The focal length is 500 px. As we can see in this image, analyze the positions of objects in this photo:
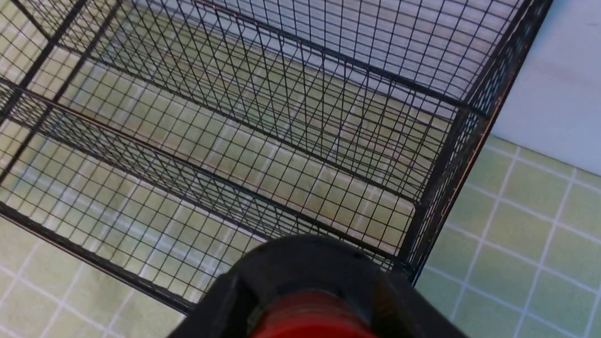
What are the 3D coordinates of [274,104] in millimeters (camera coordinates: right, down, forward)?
(-24, -61, 480)

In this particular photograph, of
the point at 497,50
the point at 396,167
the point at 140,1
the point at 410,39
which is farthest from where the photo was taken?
the point at 140,1

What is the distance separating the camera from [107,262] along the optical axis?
0.33 meters

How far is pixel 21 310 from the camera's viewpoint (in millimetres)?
425

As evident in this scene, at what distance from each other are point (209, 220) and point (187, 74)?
0.15 metres

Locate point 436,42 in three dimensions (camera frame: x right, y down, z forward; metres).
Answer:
(0.097, -0.090, 0.366)

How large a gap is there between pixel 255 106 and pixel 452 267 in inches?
8.95

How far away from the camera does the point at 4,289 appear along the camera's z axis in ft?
1.42

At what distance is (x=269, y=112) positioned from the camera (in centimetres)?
47.8

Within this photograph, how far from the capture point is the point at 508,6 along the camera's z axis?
11.96 inches

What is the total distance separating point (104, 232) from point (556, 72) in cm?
37.9

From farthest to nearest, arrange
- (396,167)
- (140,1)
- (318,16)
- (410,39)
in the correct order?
1. (140,1)
2. (396,167)
3. (318,16)
4. (410,39)

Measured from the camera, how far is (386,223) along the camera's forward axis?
43.6 cm

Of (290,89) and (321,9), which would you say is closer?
(321,9)

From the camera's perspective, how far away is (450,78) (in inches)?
15.65

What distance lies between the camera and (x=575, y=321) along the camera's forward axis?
1.318 ft

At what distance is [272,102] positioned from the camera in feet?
1.58

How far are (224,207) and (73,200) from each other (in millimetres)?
140

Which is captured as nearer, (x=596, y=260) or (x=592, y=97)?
(x=592, y=97)

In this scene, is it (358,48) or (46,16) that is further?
(46,16)

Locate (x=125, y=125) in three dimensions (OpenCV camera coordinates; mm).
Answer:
(-166, -42, 478)

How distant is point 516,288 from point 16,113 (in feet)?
1.56

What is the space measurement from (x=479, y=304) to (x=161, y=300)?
25.2 cm
